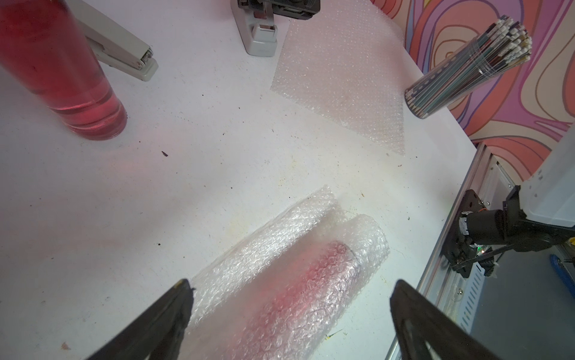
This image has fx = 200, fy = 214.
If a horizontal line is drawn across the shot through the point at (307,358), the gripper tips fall above it.
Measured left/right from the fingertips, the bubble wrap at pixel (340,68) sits 109 mm to the right.
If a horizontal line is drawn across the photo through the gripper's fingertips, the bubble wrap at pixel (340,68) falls above it.
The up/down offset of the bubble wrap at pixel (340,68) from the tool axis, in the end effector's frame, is 88 mm up.
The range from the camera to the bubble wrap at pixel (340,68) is 416 mm.
